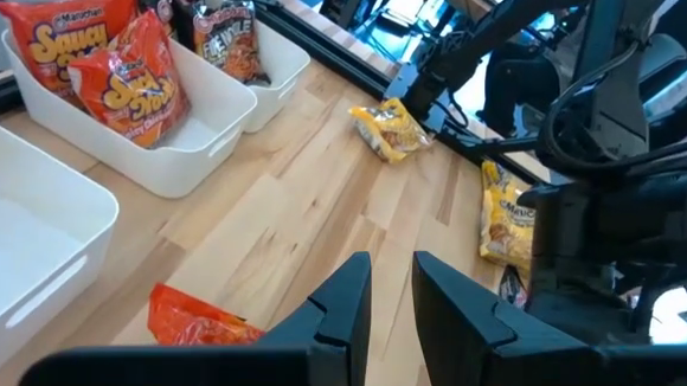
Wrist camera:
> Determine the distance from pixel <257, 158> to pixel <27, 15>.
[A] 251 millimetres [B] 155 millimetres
[A] 251 millimetres
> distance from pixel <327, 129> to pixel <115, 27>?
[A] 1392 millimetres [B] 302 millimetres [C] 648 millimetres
[B] 302 millimetres
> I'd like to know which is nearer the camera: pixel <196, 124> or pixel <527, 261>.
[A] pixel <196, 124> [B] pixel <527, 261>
[A] pixel <196, 124>
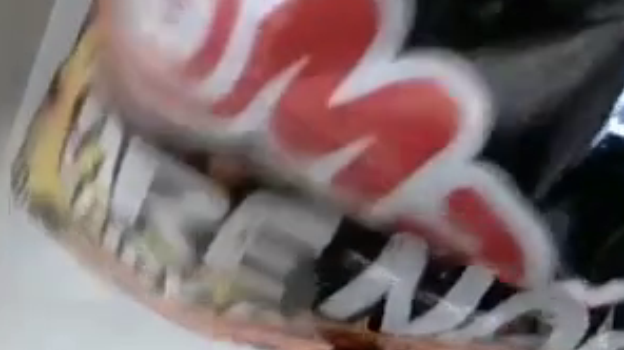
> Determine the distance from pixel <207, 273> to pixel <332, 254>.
14 millimetres
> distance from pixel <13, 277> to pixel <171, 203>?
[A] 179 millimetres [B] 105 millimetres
[B] 105 millimetres
